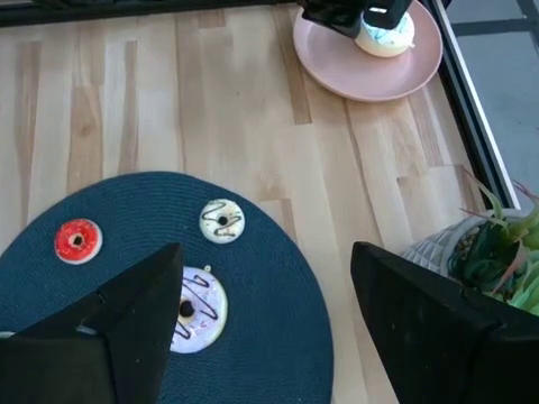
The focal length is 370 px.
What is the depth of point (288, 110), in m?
0.469
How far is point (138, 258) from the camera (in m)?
0.399
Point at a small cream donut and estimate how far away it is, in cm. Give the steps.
Pixel: (383, 43)
Edges: (356, 42), (414, 32)
Span in the image = sqrt((414 - 356)^2 + (42 - 32)^2) = 59 px
Physical span: about 7.2 cm
Depth = focal length * physical span / span in the image = 370 * 7.2 / 59 = 45.2 cm
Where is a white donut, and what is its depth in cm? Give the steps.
Pixel: (221, 214)
Edges: (200, 221), (244, 221)
Span in the image = 244 - 200 = 44 px
Physical span: about 4.8 cm
Depth = focal length * physical span / span in the image = 370 * 4.8 / 44 = 40.4 cm
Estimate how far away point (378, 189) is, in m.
0.434
